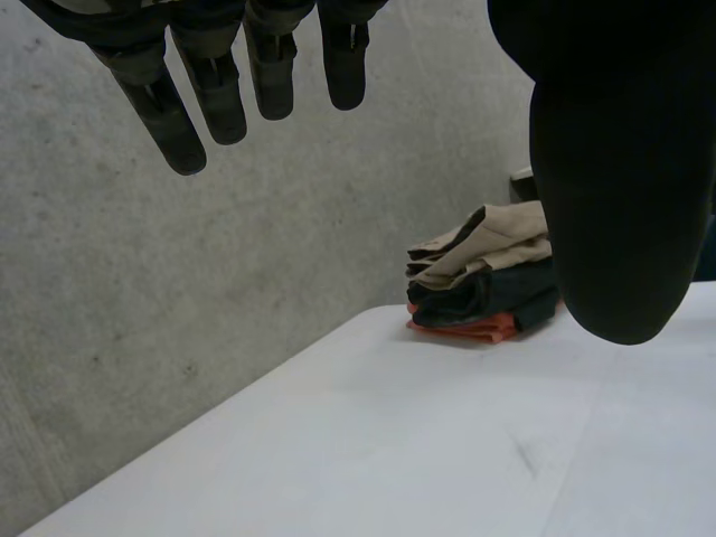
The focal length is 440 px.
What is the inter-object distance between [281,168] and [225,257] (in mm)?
224

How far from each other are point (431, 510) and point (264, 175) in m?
0.66

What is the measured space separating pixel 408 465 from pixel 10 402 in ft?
1.56

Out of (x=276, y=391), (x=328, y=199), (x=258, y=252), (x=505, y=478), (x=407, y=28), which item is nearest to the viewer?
(x=505, y=478)

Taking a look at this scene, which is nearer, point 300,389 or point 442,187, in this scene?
point 300,389

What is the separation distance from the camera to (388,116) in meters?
1.14

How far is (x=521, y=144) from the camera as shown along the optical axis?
183.3 centimetres

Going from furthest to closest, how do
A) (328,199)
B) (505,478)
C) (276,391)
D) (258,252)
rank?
(328,199), (258,252), (276,391), (505,478)

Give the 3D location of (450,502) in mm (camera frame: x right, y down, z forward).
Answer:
(73, 186, 351)

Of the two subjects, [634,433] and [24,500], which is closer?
[634,433]

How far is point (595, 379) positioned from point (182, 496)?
1.509 feet

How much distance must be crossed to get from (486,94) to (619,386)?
1421mm

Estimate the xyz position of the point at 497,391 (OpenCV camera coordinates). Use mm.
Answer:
(154, 133, 490)

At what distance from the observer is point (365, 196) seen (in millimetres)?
1045

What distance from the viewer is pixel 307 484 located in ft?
1.40

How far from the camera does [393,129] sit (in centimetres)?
115.5

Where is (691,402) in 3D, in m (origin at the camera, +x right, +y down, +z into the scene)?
(0.290, 0.113, 0.379)

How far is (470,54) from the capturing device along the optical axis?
5.057ft

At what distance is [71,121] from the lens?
0.60 metres

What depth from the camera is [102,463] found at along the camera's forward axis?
585 mm

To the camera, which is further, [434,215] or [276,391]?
[434,215]

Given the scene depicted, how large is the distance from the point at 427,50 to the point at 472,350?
1.06 metres

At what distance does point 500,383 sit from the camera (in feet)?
1.65
